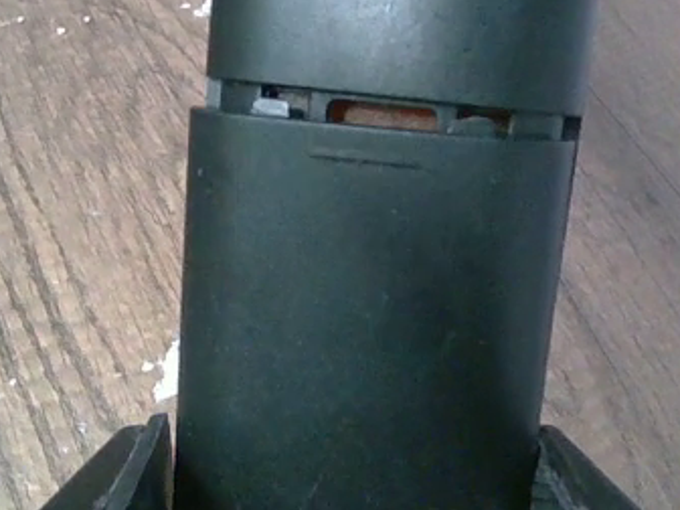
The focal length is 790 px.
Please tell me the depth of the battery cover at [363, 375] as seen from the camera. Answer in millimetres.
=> Approx. 79 mm.
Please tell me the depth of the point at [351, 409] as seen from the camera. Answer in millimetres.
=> Approx. 80 mm.
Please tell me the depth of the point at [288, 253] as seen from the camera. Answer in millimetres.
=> Approx. 78 mm.
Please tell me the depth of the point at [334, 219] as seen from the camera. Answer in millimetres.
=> Approx. 77 mm.
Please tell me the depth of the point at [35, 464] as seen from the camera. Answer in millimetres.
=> Approx. 244 mm.
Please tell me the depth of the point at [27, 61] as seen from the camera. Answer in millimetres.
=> Approx. 307 mm.
